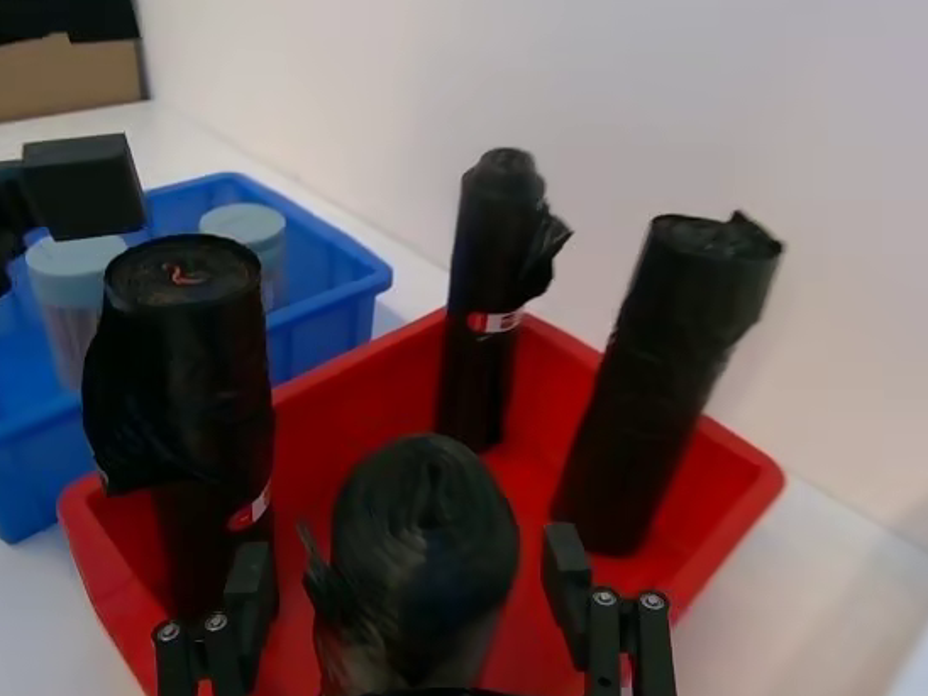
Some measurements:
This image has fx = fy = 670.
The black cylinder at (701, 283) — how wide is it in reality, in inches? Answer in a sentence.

A gripper closing on the black cylinder at (701, 283) needs an opening of about 1.7 in.

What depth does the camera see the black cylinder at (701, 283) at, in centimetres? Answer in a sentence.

Relative to the camera, the black cylinder at (701, 283) sits at a depth of 23.2 cm.

